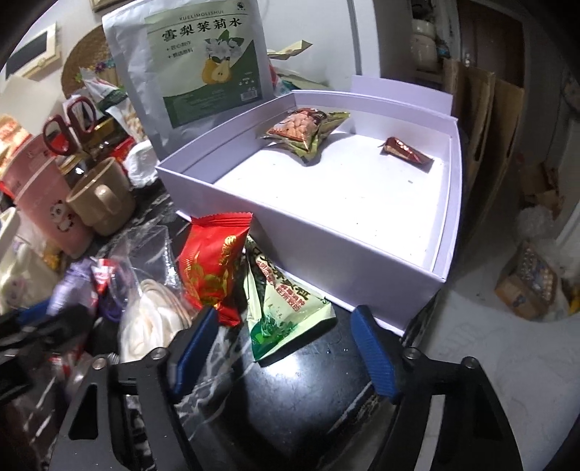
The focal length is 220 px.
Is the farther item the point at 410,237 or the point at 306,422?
the point at 410,237

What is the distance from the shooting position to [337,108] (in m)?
0.24

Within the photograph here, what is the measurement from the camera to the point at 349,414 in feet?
0.29

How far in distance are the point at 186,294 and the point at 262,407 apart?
0.08 metres

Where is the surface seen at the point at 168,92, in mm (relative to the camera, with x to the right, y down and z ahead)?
(-133, -177, 184)

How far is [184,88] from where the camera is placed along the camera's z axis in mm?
189

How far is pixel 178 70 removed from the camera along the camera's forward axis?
6.72 inches

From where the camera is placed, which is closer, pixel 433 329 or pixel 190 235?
pixel 190 235

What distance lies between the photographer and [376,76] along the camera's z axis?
1.099ft

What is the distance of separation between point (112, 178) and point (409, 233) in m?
0.30

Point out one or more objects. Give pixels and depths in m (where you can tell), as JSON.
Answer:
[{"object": "lavender box", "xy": [319, 254], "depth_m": 0.101}, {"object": "gold-green snack packet", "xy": [308, 130], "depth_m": 0.210}, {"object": "red snack packet", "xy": [214, 261], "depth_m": 0.112}, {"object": "small brown wrapped sweet", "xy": [406, 150], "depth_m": 0.195}, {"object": "clear bag", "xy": [152, 319]}, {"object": "green snack packet", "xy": [286, 312], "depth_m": 0.110}]

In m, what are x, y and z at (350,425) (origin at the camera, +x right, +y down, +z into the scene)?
(0.033, 0.091, 0.084)

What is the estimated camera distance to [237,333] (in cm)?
12.6

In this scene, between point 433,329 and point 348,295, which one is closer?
point 348,295

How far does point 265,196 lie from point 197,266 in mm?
103

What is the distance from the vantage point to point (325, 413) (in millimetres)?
90

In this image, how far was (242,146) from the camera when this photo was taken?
0.23 metres

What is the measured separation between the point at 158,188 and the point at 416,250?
30.4 cm
